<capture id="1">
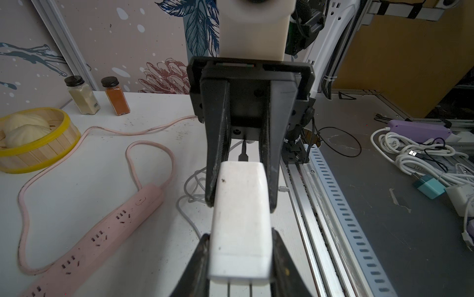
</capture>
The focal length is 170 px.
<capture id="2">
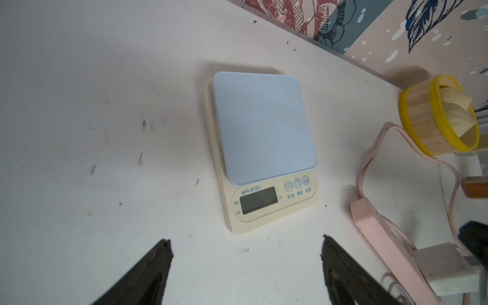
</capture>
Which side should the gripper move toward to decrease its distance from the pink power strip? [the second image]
right
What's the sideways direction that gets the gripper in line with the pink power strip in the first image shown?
left
